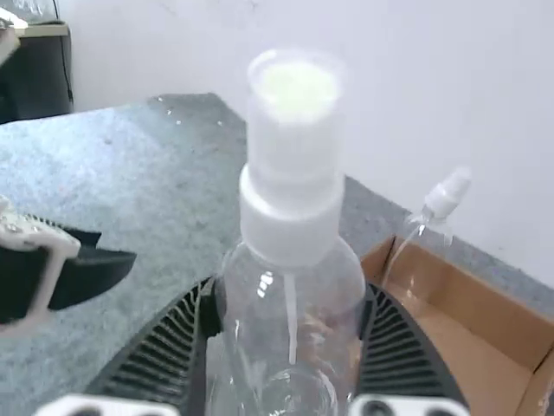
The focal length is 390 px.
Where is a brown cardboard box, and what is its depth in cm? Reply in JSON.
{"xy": [495, 344], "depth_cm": 34.3}
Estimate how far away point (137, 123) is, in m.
0.586
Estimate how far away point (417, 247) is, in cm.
33.6
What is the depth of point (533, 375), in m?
0.318
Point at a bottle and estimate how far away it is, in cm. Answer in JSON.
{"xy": [426, 229], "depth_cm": 32.0}
